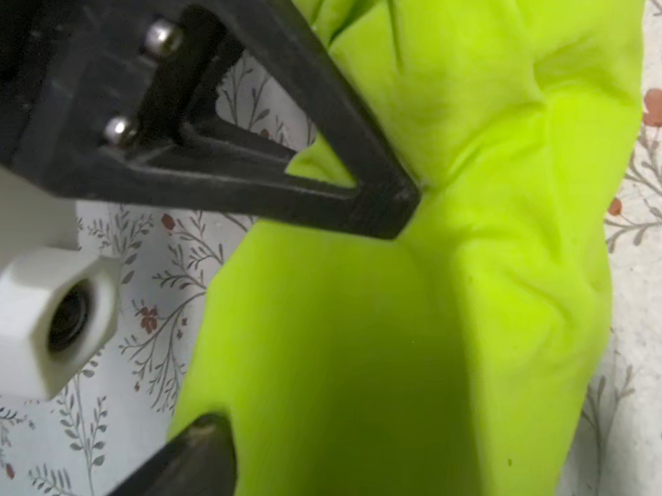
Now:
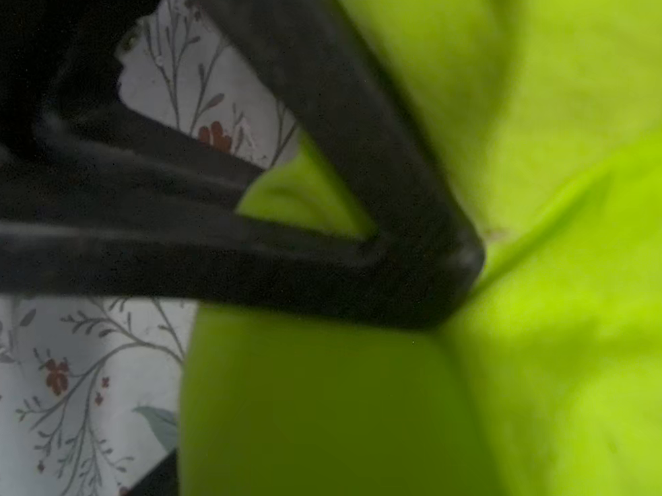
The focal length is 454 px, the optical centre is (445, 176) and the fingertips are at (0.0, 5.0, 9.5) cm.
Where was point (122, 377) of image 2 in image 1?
[196, 317]
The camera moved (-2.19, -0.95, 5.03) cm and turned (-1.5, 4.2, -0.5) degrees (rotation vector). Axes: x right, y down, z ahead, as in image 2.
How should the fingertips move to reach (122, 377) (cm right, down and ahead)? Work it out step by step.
In image 1: (196, 317)
Lens distortion: small
With the camera's turn undone = (196, 317) rotated by (1.5, -4.2, 0.5) degrees = (152, 308)
Parallax in y = 308 - 377 = -69 px
Pixels from centre = 308 - 176 = 132 px
Depth = (focal length * move down - pixels from centre * move ahead) / parallax = (454 * (-0.95) - 132 * 5.03) / (-69) = (-431.3 - 663.96) / (-69) = -1095.26 / (-69) = 15.9 cm
Right of the camera ~ -11.3 cm
Down from the camera ~ 6.6 cm
From the fingertips = (right, down, depth) - fingertips = (-11.3, 6.6, 15.9) - (0.0, 5.0, 9.5) = (-11.3, 1.6, 6.4) cm
If I closed now, would that point be between the fingertips? no
